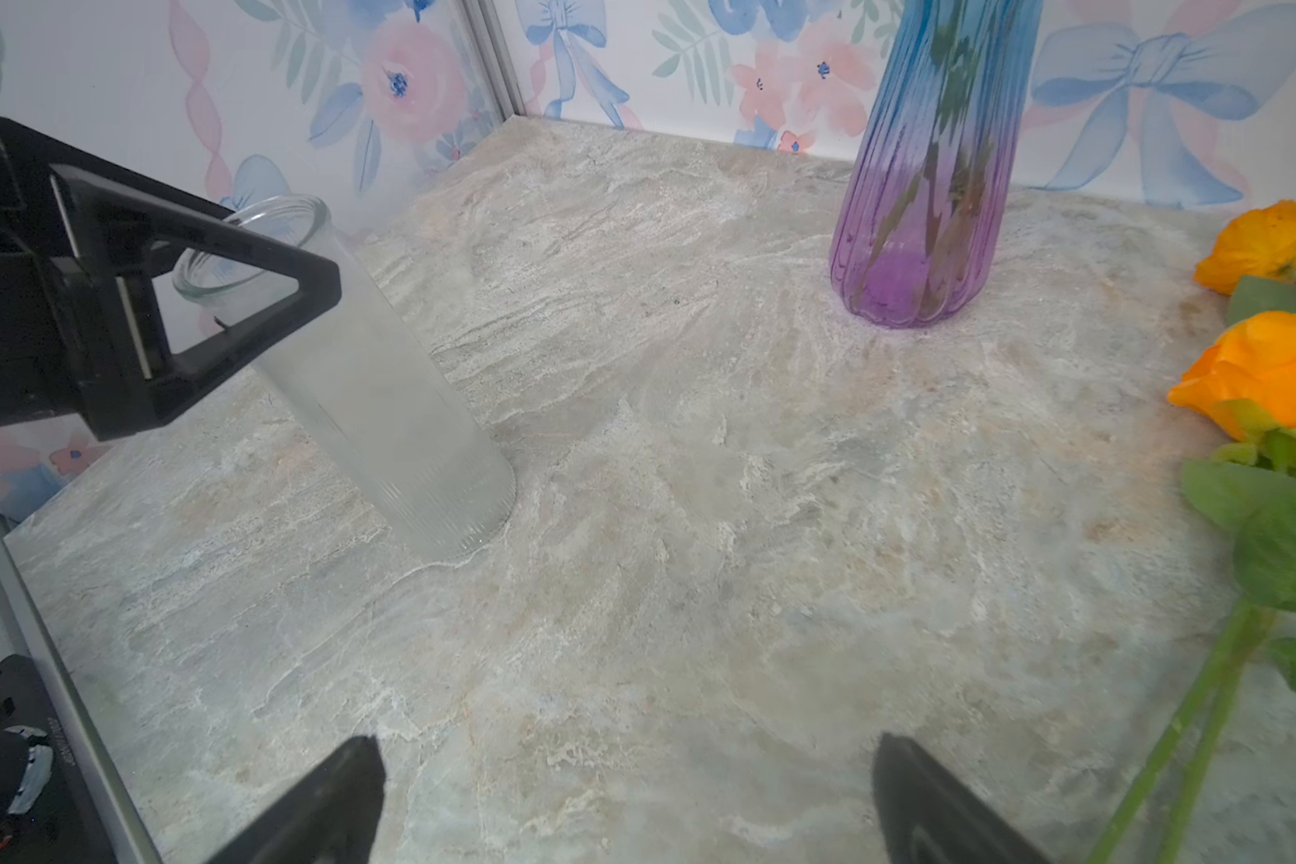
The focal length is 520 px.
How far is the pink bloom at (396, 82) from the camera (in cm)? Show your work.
True size ≈ 13.6 cm
Opposite edges: (361, 89), (462, 70)
Apparent size = √((462 − 361)² + (89 − 70)²) = 103 px
Depth = focal length × true size / apparent size = 520 × 13.6 / 103 = 68.7 cm
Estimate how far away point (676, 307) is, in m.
0.447
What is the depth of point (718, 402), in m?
0.382
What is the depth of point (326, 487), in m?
0.418
